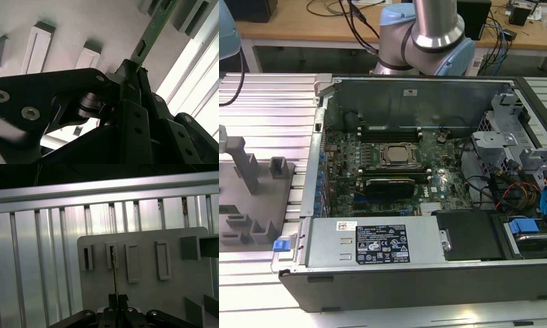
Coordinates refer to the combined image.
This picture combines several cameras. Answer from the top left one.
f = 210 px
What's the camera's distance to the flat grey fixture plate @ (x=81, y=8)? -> 7.3 inches.
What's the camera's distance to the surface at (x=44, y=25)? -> 7.6 inches.
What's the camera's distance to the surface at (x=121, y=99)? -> 4.0 inches.
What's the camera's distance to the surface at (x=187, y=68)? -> 8.6 inches.
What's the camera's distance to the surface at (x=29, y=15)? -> 7.5 inches.
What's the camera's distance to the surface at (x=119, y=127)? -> 3.3 inches.
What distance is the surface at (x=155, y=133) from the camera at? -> 4.0 inches.
